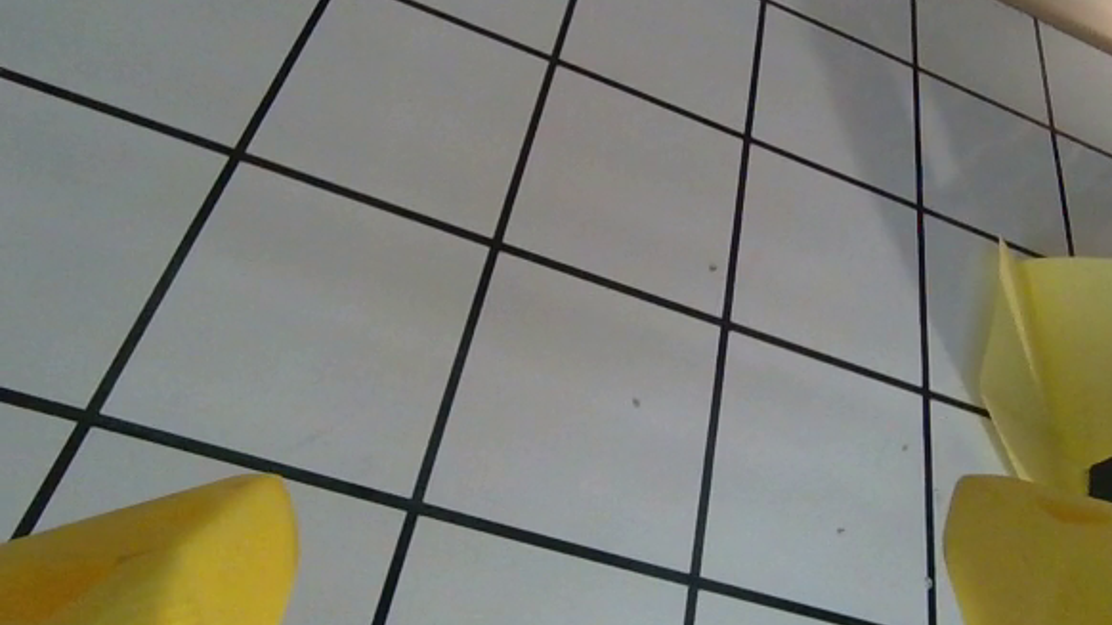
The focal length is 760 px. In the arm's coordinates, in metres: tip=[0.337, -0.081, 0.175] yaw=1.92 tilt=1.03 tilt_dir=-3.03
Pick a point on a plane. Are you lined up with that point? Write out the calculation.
Plane: at (1080, 367)
Where the gripper would land if it went straight down: (415, 602)
Error right in the picture: about 0.298 m
Error up in the picture: about 0.108 m
Picture right, in the arm's axes = (cos(yaw), sin(yaw)) = (cos(1.92), sin(1.92)) = (-0.342, 0.940)
Picture up, in the arm's axes = (-sin(yaw), cos(yaw)) = (-0.940, -0.342)
Move = error right * picture right + error up * picture up = 0.298 * (-0.342, 0.940) + 0.108 * (-0.940, -0.342) = (-0.203, 0.243) m
Target = tip + move = (0.337, -0.081) + (-0.203, 0.243) = (0.134, 0.162) m
Length of the move = sqrt((-0.203)^2 + 0.243^2) = 0.317 m
Lined up (within 0.02 m)? 0.317 >= 0.02, so no
